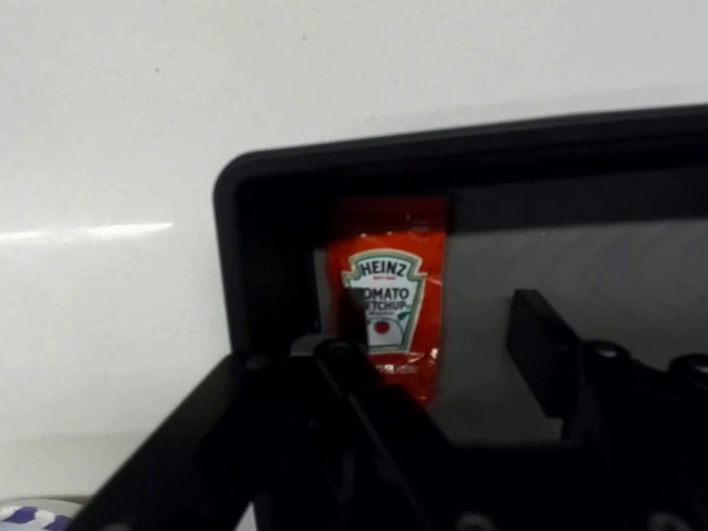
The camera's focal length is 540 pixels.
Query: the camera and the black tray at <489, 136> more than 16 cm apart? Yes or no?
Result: No.
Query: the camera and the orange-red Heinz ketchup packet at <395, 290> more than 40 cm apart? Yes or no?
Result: No.
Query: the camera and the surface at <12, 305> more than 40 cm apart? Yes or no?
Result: No.
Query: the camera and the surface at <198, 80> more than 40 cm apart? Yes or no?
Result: No.
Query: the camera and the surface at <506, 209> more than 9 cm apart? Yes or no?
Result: Yes.
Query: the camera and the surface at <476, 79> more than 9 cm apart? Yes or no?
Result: Yes.
